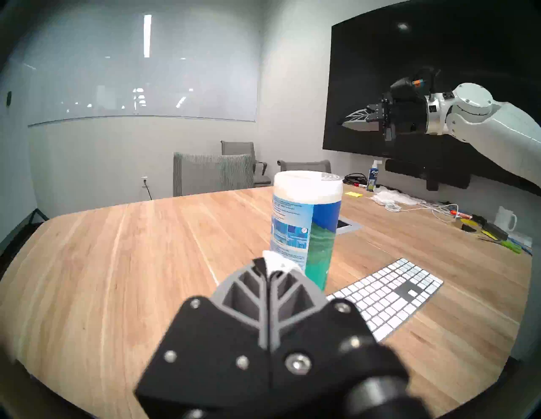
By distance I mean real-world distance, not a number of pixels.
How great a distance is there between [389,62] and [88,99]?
2771 millimetres

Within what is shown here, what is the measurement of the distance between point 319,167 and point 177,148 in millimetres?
1850

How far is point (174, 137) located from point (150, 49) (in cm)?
103.4

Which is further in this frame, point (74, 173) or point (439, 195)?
point (74, 173)

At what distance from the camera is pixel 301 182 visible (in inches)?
10.75

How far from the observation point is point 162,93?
7.130 feet

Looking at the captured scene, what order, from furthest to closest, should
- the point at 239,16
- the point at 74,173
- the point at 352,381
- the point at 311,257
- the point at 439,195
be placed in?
the point at 239,16 → the point at 74,173 → the point at 439,195 → the point at 311,257 → the point at 352,381

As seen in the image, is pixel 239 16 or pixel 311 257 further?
pixel 239 16

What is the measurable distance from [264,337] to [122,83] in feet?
9.28

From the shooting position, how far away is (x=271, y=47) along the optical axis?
2310 millimetres

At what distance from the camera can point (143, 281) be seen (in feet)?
1.21

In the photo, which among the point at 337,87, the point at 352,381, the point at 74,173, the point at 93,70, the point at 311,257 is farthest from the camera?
the point at 74,173

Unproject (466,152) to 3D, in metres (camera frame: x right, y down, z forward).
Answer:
(0.924, -0.260, 0.802)

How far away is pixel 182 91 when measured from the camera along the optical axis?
227.6cm

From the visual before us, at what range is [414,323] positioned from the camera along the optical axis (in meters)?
0.30

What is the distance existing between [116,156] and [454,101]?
2805 millimetres

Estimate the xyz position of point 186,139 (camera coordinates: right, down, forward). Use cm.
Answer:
(-102.2, -84.7, 247.7)

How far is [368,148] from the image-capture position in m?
1.29

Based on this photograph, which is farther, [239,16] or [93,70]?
[239,16]

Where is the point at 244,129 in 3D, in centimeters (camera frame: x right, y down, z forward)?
(-33.7, -108.7, 278.7)

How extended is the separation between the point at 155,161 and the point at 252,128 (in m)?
1.36

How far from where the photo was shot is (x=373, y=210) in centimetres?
85.8

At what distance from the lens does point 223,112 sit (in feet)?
8.47
